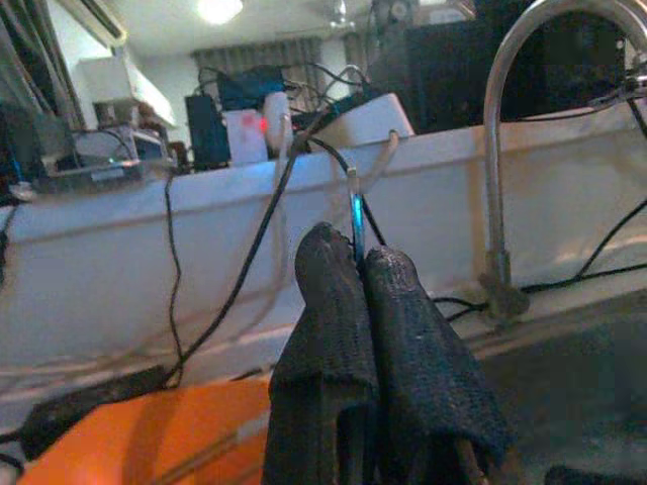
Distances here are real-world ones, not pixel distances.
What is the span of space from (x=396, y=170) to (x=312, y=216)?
0.364 feet

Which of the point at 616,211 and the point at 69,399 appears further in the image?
the point at 616,211

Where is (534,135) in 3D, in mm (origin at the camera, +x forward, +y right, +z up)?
(485, 252, 134)

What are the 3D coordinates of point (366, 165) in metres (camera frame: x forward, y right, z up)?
(0.451, 0.047, 0.091)

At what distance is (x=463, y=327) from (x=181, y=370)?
0.329m

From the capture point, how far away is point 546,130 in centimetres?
48.6

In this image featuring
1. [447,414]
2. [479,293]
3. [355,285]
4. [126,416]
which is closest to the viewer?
[447,414]

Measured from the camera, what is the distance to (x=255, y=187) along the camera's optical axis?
1.413ft

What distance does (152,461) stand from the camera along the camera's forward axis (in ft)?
1.061

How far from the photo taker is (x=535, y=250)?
545 mm

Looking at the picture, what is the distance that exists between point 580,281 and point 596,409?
0.165 metres

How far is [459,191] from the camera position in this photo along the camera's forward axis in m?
0.490

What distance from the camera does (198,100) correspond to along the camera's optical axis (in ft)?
1.491

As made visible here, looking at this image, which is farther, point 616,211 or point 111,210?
point 616,211

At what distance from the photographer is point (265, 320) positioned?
1.546ft

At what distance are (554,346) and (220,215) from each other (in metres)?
0.399

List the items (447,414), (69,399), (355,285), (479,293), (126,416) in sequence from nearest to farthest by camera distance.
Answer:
(447,414), (355,285), (126,416), (69,399), (479,293)

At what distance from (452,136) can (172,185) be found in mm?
313

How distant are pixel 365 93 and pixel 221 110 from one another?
0.161 meters

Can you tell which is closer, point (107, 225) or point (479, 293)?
point (107, 225)

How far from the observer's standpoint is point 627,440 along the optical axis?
483 mm

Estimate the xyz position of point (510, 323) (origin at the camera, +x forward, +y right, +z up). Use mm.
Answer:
(483, 221, -90)

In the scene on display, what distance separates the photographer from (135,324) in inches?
17.20
